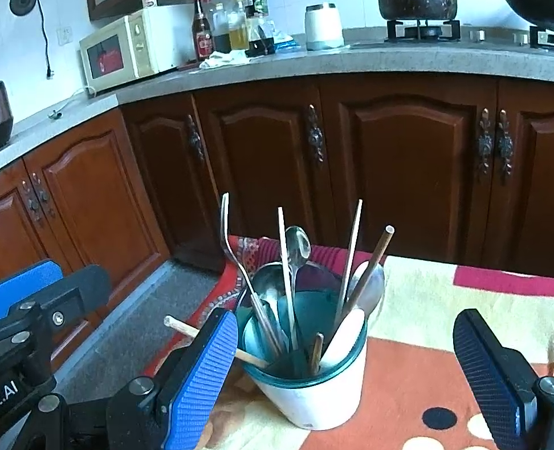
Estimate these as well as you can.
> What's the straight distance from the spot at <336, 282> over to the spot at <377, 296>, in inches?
approx 2.0 inches
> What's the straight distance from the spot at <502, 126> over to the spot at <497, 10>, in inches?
approx 24.4 inches
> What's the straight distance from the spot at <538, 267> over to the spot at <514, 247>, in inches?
approx 3.6 inches
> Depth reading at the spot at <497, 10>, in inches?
It's about 32.7 inches away.
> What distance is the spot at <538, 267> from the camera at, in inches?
The depth is 27.3 inches.
